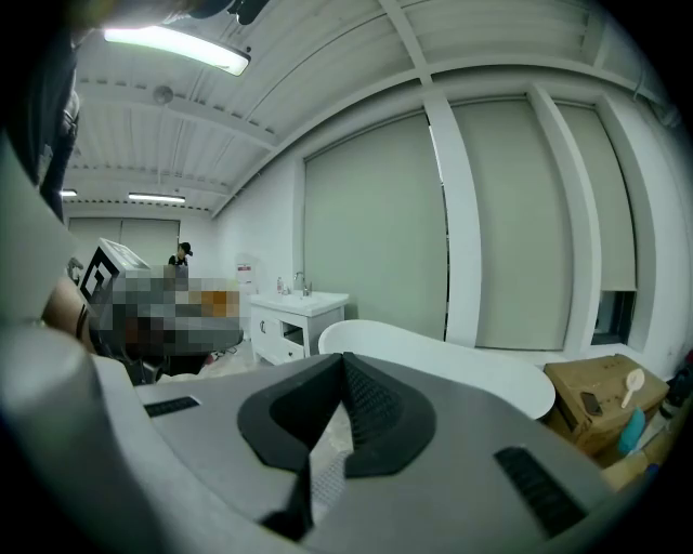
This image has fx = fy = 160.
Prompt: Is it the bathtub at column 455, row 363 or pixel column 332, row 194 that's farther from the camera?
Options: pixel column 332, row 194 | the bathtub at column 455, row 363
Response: pixel column 332, row 194

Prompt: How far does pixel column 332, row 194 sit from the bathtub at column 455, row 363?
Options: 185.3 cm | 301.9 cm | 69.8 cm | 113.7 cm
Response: 185.3 cm

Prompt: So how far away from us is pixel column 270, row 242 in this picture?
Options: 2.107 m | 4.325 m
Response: 2.107 m

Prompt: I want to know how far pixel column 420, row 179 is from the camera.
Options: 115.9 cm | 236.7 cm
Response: 115.9 cm

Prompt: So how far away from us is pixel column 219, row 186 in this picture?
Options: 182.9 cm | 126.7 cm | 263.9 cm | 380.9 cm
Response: 263.9 cm

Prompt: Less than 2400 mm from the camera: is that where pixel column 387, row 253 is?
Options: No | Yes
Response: Yes

